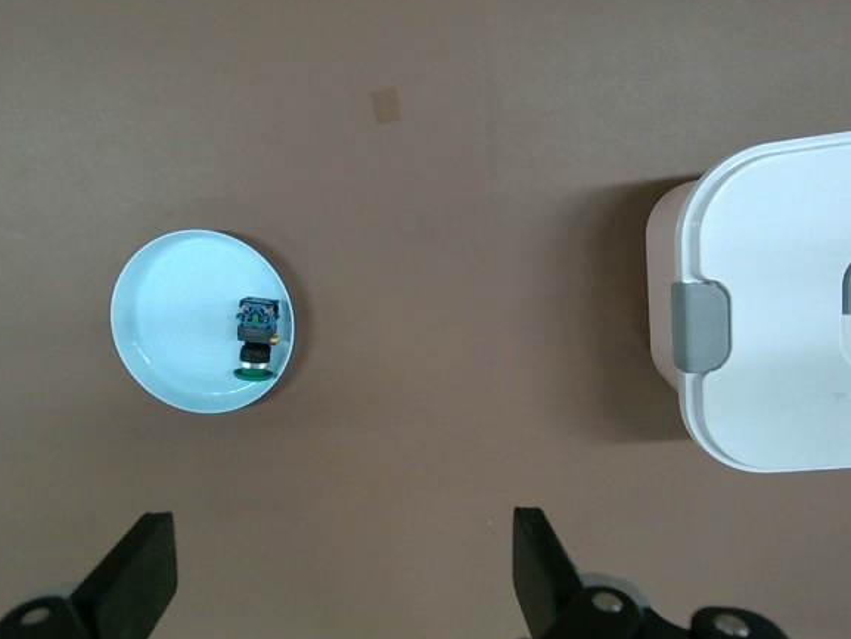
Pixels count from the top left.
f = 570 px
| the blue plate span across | 18.1 centimeters |
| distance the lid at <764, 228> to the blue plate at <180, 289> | 49.8 centimeters |
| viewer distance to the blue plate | 57.0 centimeters |
